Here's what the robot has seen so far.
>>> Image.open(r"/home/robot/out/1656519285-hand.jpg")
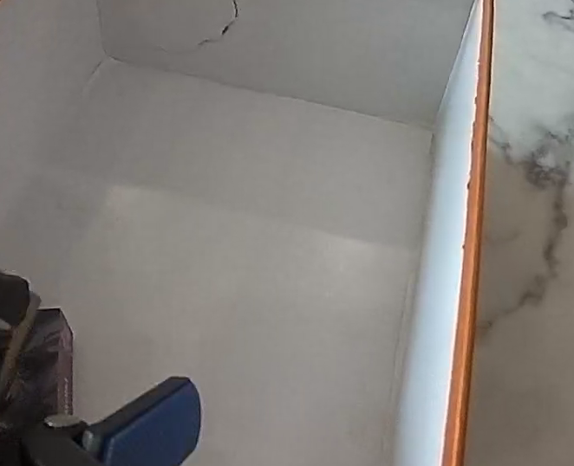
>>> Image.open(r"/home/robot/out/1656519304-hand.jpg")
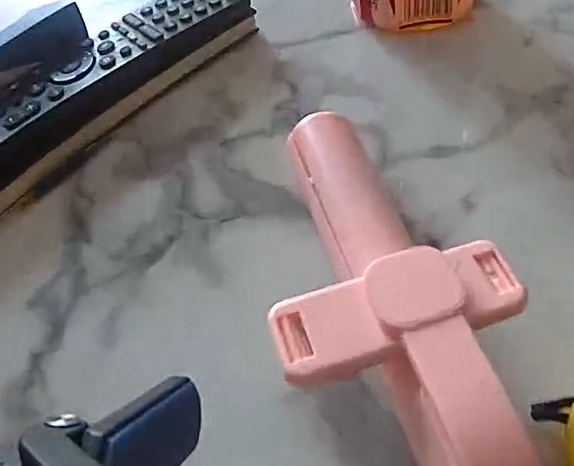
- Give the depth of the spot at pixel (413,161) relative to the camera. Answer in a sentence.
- The camera is 26.6 cm from the spot at pixel (413,161).
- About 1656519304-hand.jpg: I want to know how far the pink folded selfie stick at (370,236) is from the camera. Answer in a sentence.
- Its depth is about 20.9 cm.
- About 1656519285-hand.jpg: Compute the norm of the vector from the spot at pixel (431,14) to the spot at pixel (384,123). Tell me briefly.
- Around 7.6 cm.
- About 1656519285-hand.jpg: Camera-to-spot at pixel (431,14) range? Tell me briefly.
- 30.7 cm or so.
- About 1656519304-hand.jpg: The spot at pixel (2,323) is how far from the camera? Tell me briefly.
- Maybe 24.5 cm.
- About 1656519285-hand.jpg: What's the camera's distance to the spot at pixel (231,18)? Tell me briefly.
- Depth: 34.0 cm.
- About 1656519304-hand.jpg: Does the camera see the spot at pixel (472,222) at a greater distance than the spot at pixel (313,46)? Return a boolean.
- false
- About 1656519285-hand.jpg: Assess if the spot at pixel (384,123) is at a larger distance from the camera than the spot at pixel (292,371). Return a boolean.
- true
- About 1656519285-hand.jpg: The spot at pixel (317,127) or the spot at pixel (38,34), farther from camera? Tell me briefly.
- The spot at pixel (317,127), I'd say.
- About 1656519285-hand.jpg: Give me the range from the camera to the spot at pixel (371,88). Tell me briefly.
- Looks like 35.3 cm.
